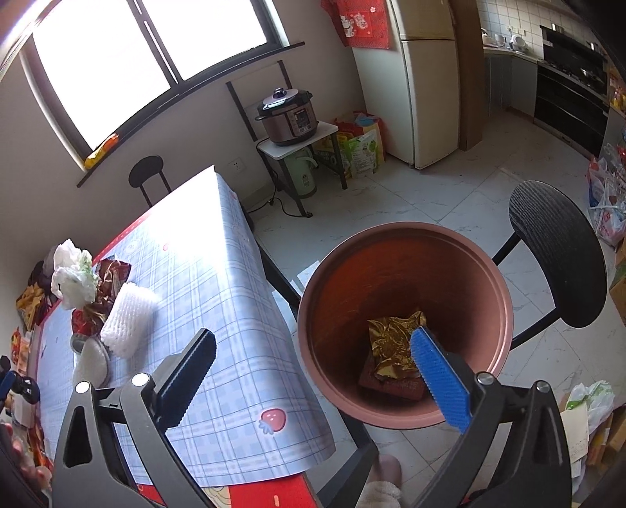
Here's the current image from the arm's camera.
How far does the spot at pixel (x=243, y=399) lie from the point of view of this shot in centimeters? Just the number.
20.7

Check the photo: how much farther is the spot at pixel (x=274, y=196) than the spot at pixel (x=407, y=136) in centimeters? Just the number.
35.6

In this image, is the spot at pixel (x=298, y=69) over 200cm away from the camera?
No.

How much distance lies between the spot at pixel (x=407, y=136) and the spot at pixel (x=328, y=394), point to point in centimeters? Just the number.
148.6

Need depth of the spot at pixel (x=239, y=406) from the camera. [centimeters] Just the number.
20.4

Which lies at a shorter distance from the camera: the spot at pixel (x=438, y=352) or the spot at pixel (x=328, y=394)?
spot at pixel (x=438, y=352)

